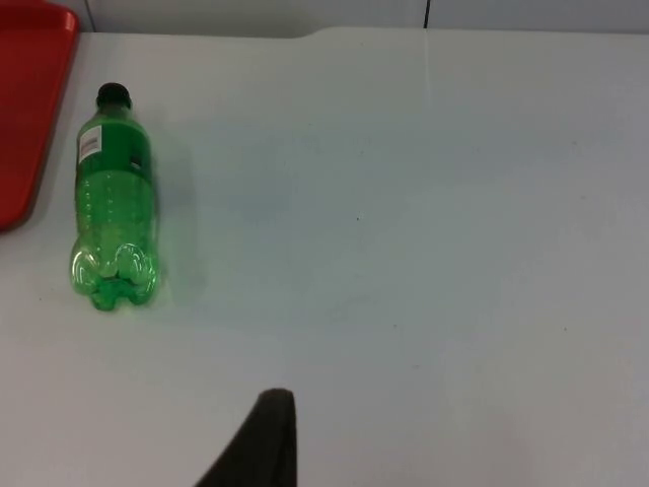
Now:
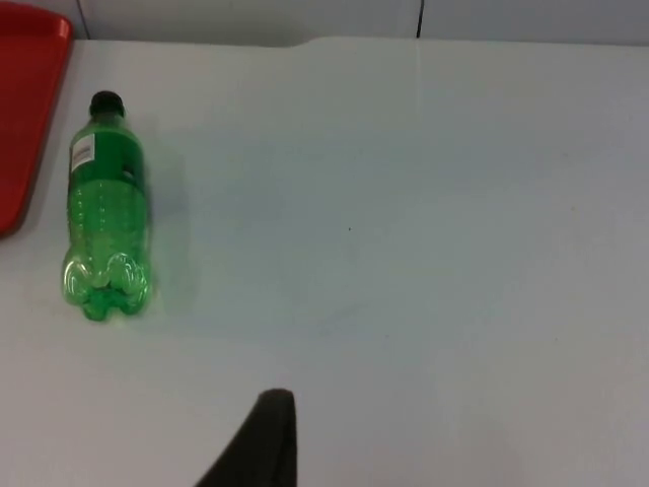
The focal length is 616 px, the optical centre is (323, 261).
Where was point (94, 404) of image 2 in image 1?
[103, 393]
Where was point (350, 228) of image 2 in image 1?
[357, 219]
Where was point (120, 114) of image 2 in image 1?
[127, 105]
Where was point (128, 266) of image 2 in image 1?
[136, 256]
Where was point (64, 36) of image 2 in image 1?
[70, 29]
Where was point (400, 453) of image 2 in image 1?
[408, 442]
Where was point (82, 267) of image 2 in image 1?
[90, 257]
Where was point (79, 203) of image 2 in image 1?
[87, 194]
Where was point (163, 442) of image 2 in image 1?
[172, 432]
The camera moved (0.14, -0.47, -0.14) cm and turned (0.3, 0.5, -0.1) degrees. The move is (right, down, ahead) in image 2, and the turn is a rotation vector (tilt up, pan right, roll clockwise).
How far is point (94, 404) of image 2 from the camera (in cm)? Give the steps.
Match in image 1: (103, 393)
Lens distortion: small
With the camera's turn undone = (103, 393) rotated by (-0.3, -0.5, 0.1) degrees = (96, 396)
Shift in y = 396 − 404 = -8 px, too small to triangulate
Depth ≈ 42.6 cm
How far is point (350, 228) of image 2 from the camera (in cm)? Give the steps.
Match in image 1: (357, 219)
Lens distortion: small
With the camera's turn undone = (357, 219) rotated by (-0.3, -0.5, 0.1) degrees = (352, 222)
Shift in y = 222 − 228 = -6 px, too small to triangulate
Depth ≈ 53.7 cm
